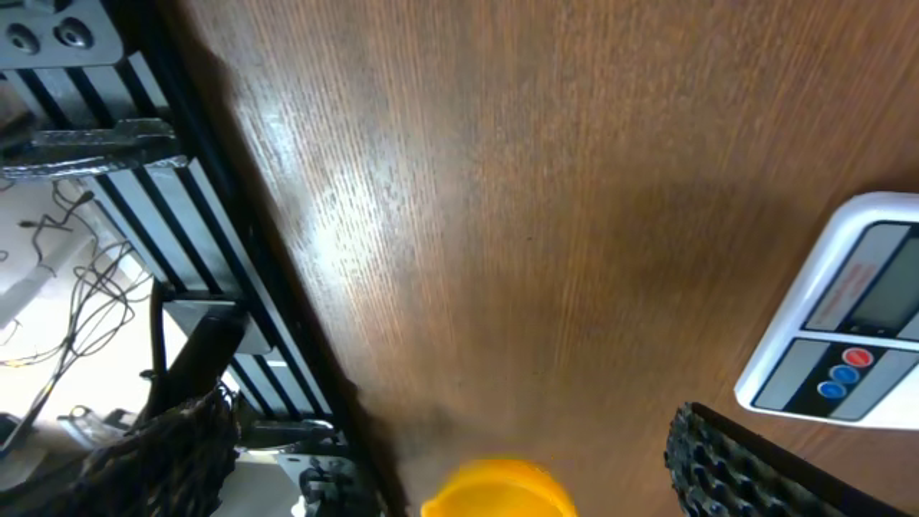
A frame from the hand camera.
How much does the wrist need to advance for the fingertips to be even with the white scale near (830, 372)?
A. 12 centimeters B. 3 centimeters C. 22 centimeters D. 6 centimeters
A.
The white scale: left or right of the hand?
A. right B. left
A.
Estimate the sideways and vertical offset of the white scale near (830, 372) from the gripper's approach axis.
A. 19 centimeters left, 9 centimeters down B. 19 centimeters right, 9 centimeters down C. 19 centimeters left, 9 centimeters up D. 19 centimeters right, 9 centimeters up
B.
